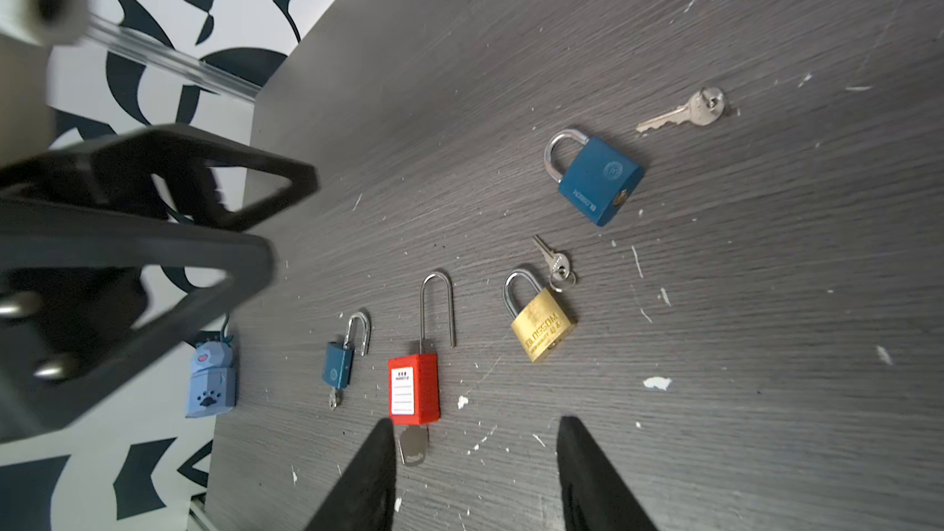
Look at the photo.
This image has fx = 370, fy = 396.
Suppose the red padlock at (412, 370) stays put and the key at (705, 105) is blown away from it. Would the key at (705, 105) drift to the right in the photo?
Answer: yes
Suppose a straight sweep across the picture passes the red padlock at (412, 370) and then the blue padlock at (599, 181). Does it end on the right or left side?
Answer: right
Nudging the key at (705, 105) so it sits nearer the image's vertical centre line means moving it which way, right or left?
Answer: left
If a tool sits on the right side of the blue padlock at (599, 181) in the camera's view and pushes it sideways, will the blue padlock at (599, 181) move away from the gripper?
Answer: no
If the items were listed from top to bottom as they appear in the image, would the key at (705, 105) come before the red padlock at (412, 370)?
Answer: yes
